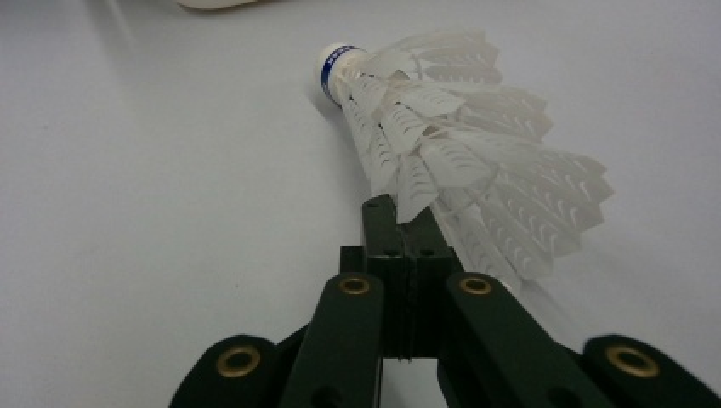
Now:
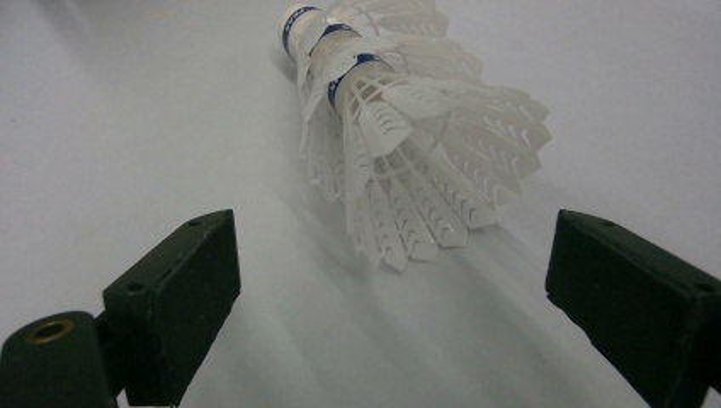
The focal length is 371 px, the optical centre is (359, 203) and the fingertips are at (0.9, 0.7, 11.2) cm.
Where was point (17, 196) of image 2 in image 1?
[32, 202]
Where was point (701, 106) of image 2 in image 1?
out of view
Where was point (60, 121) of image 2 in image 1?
[89, 133]
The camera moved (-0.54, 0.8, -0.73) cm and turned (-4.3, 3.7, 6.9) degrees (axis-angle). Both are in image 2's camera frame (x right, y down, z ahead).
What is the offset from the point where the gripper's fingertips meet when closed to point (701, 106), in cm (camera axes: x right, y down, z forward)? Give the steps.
Same point in image 1: out of view, so can't triangulate
Depth by eye ≈ 17.3 cm
Right of the camera ≈ 16.1 cm
Down from the camera ≈ -4.6 cm
Offset = (right, down, depth) - fingertips = (16.1, -4.6, 17.3) - (0.9, 0.7, 11.2) = (15.2, -5.3, 6.1) cm
Between the fingers? no
